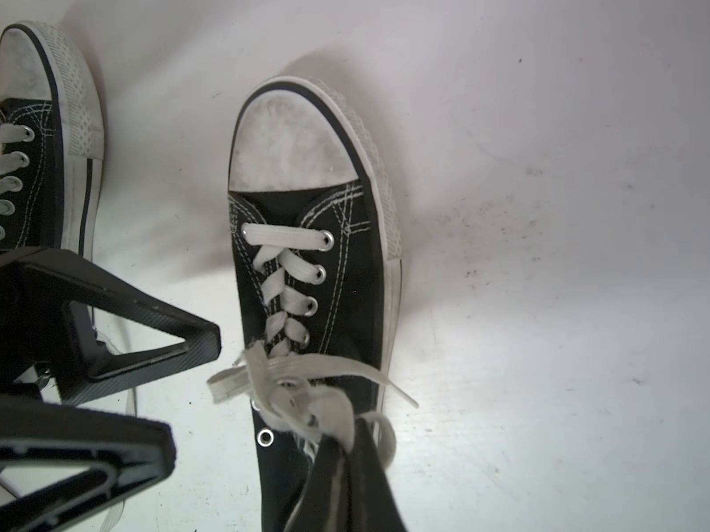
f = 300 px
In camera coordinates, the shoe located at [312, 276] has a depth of 14.4 cm.
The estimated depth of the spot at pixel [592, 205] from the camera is 13.7 cm.
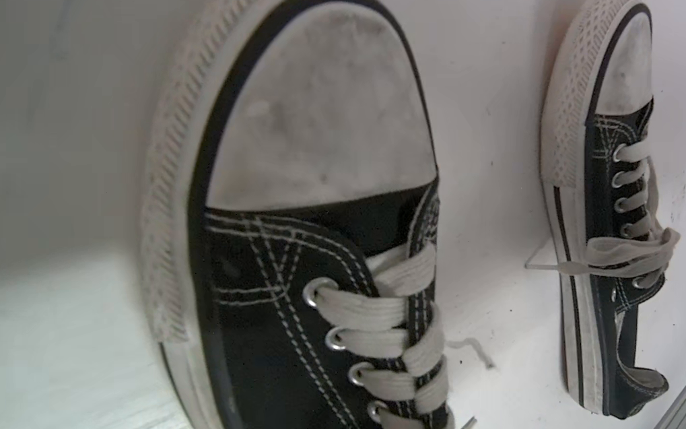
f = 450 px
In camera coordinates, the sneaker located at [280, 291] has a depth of 12.5 cm.
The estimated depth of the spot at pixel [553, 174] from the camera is 23.4 cm.
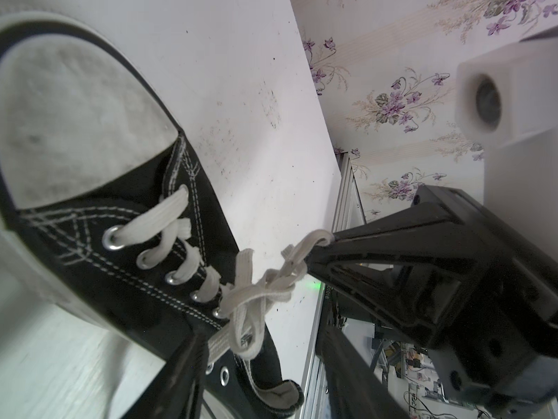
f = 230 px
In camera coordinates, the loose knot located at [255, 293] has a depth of 11.0 cm.
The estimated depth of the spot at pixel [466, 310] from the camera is 12.3 cm.
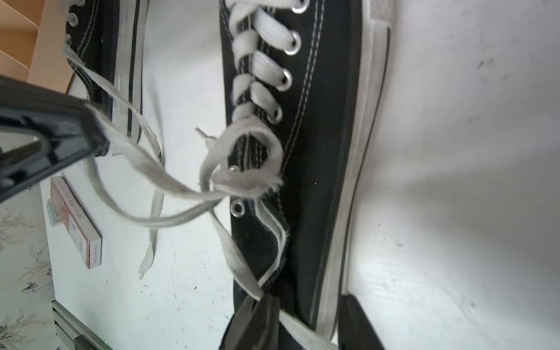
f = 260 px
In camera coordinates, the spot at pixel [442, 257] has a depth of 11.6 cm.
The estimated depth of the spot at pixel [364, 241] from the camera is 13.9 cm.
